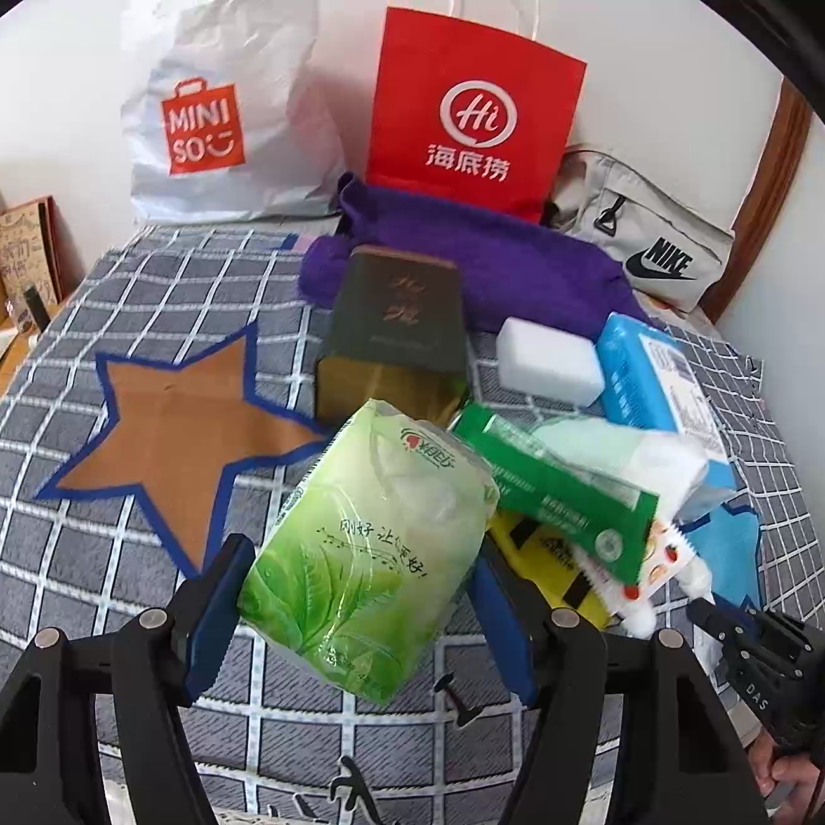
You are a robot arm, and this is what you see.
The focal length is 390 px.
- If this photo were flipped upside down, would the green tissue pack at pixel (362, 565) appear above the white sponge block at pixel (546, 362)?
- Yes
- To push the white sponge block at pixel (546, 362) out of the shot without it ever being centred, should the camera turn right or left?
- Left
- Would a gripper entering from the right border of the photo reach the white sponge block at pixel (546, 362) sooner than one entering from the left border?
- Yes
